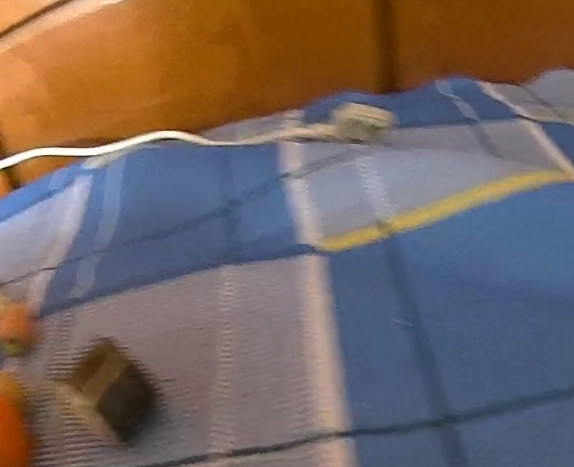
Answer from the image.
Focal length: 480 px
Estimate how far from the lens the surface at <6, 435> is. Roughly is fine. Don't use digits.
Fifteen centimetres.

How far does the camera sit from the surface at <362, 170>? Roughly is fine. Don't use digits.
Twenty-four centimetres.

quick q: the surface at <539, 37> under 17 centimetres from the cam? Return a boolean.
False

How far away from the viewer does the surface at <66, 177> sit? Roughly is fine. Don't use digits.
Thirty-nine centimetres.

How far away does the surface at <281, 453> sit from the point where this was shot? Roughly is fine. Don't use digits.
Fourteen centimetres.

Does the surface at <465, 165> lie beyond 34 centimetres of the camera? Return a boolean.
False

